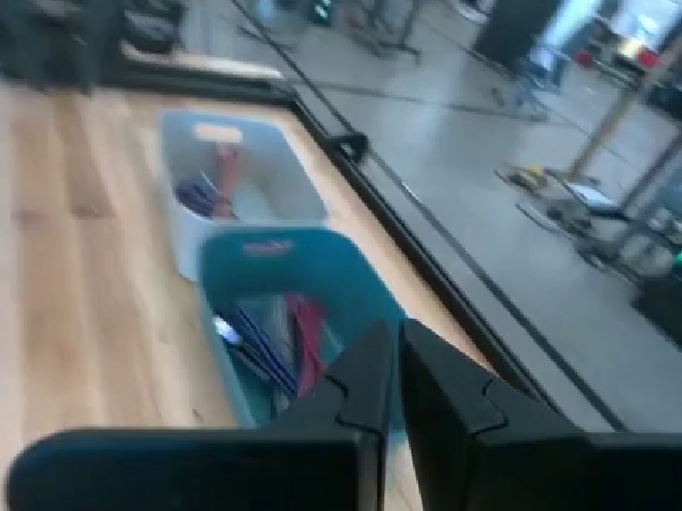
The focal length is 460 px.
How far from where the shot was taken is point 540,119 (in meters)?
3.817

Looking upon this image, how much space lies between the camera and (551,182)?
2765 mm

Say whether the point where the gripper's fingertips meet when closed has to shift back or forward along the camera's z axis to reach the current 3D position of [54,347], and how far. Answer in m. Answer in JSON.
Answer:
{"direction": "forward", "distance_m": 0.234}

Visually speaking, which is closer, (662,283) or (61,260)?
(61,260)

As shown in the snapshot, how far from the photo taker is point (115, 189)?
50.4 centimetres

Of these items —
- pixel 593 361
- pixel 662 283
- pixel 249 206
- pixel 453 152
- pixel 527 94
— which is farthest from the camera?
pixel 527 94

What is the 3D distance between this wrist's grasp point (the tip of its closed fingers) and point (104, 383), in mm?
300

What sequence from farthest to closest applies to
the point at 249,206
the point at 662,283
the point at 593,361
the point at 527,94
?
the point at 527,94 > the point at 662,283 > the point at 593,361 > the point at 249,206

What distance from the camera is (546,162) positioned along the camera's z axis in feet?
10.225

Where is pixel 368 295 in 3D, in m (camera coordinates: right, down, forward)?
(0.024, 0.034, 0.390)

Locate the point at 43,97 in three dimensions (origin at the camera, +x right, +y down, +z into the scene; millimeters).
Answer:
(-378, -201, 593)

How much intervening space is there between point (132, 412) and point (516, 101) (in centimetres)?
423.0

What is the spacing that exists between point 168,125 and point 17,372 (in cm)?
29.3

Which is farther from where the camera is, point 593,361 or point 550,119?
point 550,119

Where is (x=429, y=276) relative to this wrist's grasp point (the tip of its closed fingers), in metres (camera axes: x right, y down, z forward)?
(0.094, 0.006, 0.446)

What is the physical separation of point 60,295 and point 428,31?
4.856m

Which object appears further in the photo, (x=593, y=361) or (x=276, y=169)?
(x=593, y=361)

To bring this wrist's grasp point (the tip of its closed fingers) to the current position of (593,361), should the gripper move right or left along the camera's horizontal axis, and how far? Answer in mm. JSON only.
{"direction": "right", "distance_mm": 921}

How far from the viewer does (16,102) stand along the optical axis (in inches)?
22.15

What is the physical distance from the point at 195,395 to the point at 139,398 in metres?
0.038

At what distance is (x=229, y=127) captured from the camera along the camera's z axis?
0.542 meters

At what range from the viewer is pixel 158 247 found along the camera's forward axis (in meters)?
0.457

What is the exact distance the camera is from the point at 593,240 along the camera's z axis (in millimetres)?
2358

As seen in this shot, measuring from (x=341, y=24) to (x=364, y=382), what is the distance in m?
4.609

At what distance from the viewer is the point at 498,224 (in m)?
2.262

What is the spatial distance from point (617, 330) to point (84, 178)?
2029mm

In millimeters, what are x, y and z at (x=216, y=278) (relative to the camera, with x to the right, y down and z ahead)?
(-106, 20, 399)
